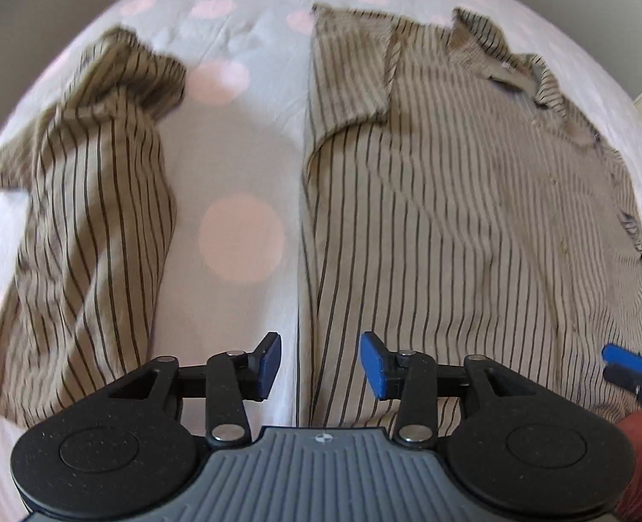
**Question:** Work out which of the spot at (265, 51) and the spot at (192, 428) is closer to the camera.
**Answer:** the spot at (192, 428)

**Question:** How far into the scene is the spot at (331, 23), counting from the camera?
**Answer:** around 33.2 cm

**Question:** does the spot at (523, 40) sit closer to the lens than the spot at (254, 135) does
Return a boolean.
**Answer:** false

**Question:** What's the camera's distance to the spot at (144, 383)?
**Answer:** around 7.5 cm

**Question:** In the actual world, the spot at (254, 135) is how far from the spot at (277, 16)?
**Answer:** around 21.5 cm

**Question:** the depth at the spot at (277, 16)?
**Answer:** around 32.3 cm

